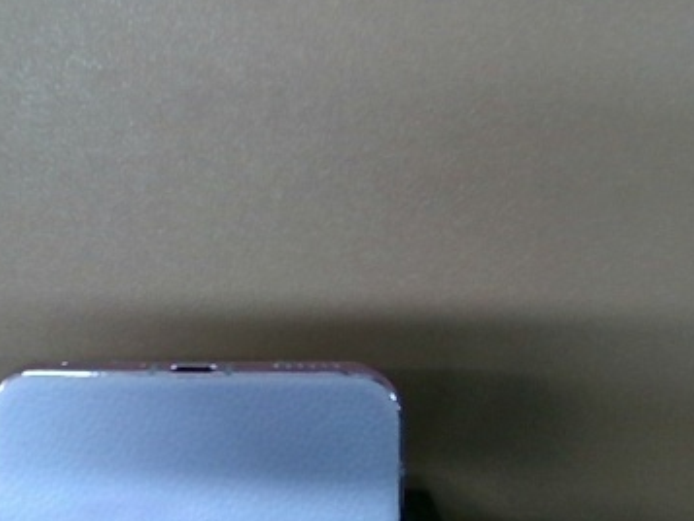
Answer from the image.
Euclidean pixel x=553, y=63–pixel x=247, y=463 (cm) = 10.9
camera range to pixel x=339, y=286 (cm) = 16.9
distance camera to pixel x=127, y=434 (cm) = 12.8
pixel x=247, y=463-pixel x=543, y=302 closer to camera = pixel x=247, y=463
